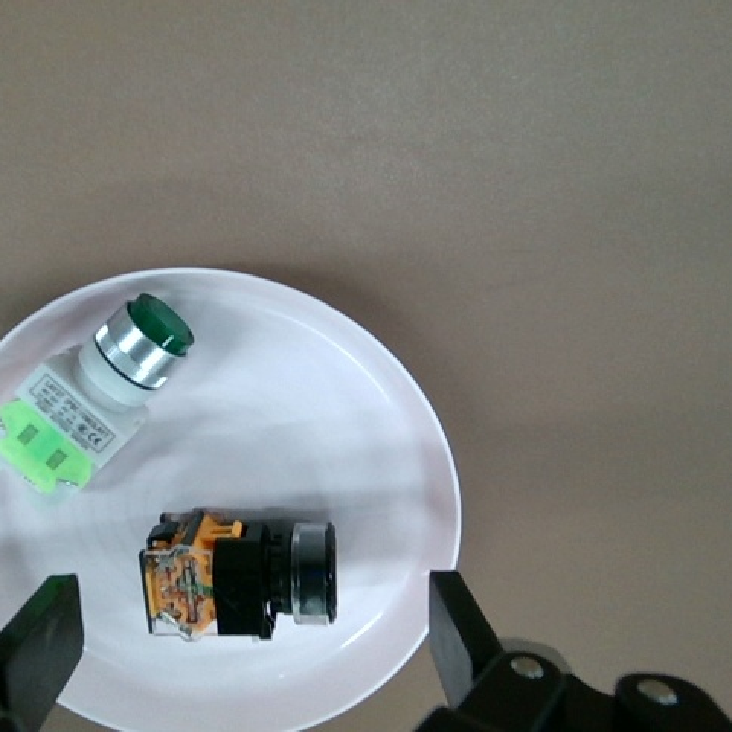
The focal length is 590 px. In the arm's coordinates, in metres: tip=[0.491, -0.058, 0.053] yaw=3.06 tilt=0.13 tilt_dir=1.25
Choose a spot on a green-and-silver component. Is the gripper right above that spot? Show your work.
Green-and-silver component: at (90, 404)
Where the gripper would land: (267, 489)
Error right in the image ≈ -0.053 m
Error up in the image ≈ 0.042 m
Image right, in the arm's axes = (cos(yaw), sin(yaw)) = (cos(3.06), sin(3.06)) = (-0.997, 0.082)
Image up, in the arm's axes = (-sin(yaw), cos(yaw)) = (-0.082, -0.997)
Move = error right × image right + error up × image up = -0.053 × (-0.997, 0.082) + 0.042 × (-0.082, -0.997) = (0.049, -0.046) m
Goal = tip + move = (0.491, -0.058) + (0.049, -0.046) = (0.540, -0.104) m
Distance to move = √(0.049² + (-0.046)²) = 0.067 m
Lined up (within 0.02 m)? 0.067 ≥ 0.02, so no
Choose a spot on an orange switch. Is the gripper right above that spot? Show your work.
Orange switch: at (235, 575)
Where the gripper would land: (267, 489)
Error right in the image ≈ -0.010 m
Error up in the image ≈ -0.017 m
Image right, in the arm's axes = (cos(yaw), sin(yaw)) = (cos(3.06), sin(3.06)) = (-0.997, 0.082)
Image up, in the arm's axes = (-sin(yaw), cos(yaw)) = (-0.082, -0.997)
Move = error right × image right + error up × image up = -0.010 × (-0.997, 0.082) + (-0.017) × (-0.082, -0.997) = (0.011, 0.016) m
Goal = tip + move = (0.491, -0.058) + (0.011, 0.016) = (0.502, -0.042) m
Distance to move = √(0.011² + 0.016²) = 0.019 m
Lined up (within 0.02 m)? 0.019 < 0.02, so yes
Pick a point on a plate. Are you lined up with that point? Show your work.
Plate: at (305, 395)
Where the gripper would land: (267, 489)
Error right in the image ≈ 0.014 m
Error up in the image ≈ 0.037 m
Image right, in the arm's axes = (cos(yaw), sin(yaw)) = (cos(3.06), sin(3.06)) = (-0.997, 0.082)
Image up, in the arm's axes = (-sin(yaw), cos(yaw)) = (-0.082, -0.997)
Move = error right × image right + error up × image up = 0.014 × (-0.997, 0.082) + 0.037 × (-0.082, -0.997) = (-0.017, -0.036) m
Goal = tip + move = (0.491, -0.058) + (-0.017, -0.036) = (0.474, -0.094) m
Distance to move = √((-0.017)² + (-0.036)²) = 0.040 m
Lined up (within 0.02 m)? 0.040 ≥ 0.02, so no
